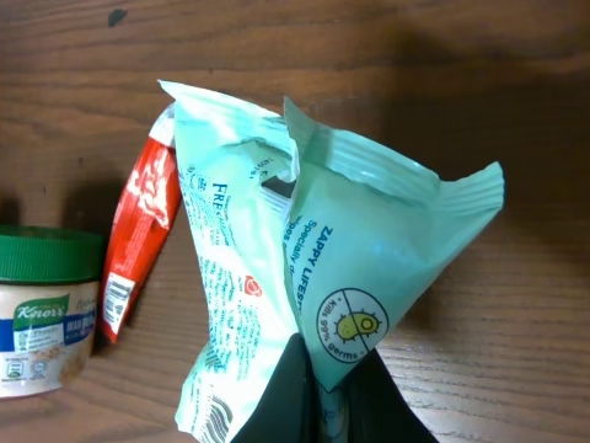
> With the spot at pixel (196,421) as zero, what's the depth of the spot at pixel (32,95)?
Taking the spot at pixel (196,421) as the reference, the spot at pixel (32,95) is farther away by 0.138 metres.
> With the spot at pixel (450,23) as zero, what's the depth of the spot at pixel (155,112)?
Taking the spot at pixel (450,23) as the reference, the spot at pixel (155,112) is farther away by 0.066 metres.
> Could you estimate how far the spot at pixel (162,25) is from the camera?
Along the camera's viewing axis, the spot at pixel (162,25) is 0.253 metres out.
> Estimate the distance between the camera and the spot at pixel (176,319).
In this image, the depth of the spot at pixel (176,319) is roughly 0.240 metres.
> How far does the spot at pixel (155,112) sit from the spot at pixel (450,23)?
The direct distance between the spot at pixel (450,23) and the spot at pixel (155,112) works out to 0.176 metres.
